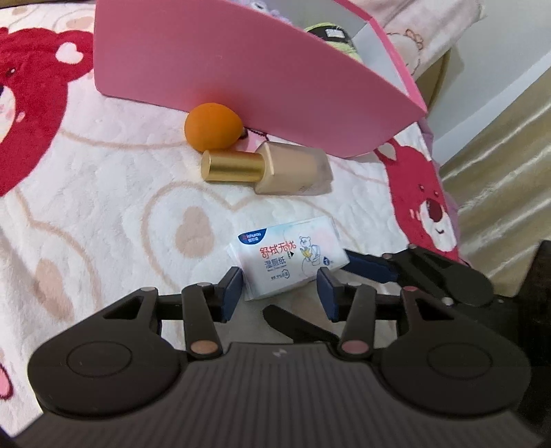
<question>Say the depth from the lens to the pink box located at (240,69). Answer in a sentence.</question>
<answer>In this image, the depth of the pink box located at (240,69) is roughly 16.0 centimeters.</answer>
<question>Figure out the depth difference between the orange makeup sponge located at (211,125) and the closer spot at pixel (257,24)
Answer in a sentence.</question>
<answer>The depth offset of the orange makeup sponge located at (211,125) relative to the spot at pixel (257,24) is 4.9 centimeters.</answer>
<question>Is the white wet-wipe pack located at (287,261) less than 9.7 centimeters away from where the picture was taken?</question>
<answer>no</answer>
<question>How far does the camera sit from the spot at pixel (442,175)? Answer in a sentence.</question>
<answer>The distance from the camera to the spot at pixel (442,175) is 60.2 centimeters.</answer>
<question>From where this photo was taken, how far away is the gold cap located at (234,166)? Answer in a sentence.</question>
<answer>The picture puts the gold cap located at (234,166) at a depth of 18.4 centimeters.</answer>
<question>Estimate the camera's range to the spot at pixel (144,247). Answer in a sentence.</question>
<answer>The z-distance from the camera to the spot at pixel (144,247) is 14.4 centimeters.</answer>
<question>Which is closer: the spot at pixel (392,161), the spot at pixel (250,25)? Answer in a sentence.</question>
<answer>Between the spot at pixel (392,161) and the spot at pixel (250,25), the lens is nearest to the spot at pixel (250,25).</answer>
